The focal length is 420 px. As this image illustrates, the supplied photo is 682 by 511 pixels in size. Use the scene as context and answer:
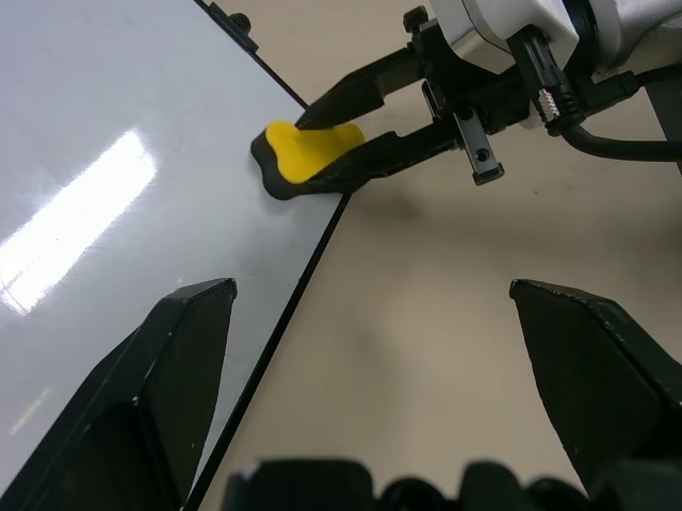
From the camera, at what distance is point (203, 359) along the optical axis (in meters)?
0.079

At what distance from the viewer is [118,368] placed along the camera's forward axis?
0.205 feet

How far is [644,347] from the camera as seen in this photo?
66mm

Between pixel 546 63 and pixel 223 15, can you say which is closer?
pixel 546 63

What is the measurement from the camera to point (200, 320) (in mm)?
79

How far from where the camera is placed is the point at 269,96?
24.1 centimetres

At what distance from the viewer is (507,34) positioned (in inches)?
5.54

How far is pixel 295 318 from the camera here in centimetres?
22.6

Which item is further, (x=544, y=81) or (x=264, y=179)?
(x=264, y=179)

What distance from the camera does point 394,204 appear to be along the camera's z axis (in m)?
0.257

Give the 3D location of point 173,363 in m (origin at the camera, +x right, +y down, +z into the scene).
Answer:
(-0.027, 0.017, 0.067)

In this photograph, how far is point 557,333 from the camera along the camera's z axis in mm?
84

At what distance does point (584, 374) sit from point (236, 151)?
0.610 feet

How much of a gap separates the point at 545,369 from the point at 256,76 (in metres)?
0.217

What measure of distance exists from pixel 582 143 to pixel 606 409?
0.111m

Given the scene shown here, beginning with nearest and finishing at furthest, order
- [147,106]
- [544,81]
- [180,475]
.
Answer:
1. [180,475]
2. [544,81]
3. [147,106]

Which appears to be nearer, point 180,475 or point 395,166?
point 180,475

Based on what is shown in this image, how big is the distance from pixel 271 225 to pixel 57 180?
0.093 m

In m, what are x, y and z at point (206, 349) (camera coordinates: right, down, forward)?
(-0.026, 0.018, 0.082)

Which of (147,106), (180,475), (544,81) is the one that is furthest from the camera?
(147,106)

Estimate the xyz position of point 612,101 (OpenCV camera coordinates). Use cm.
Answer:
(10.4, -6.0, 15.9)

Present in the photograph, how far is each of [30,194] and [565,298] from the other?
0.170 m

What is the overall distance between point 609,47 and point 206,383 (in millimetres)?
180
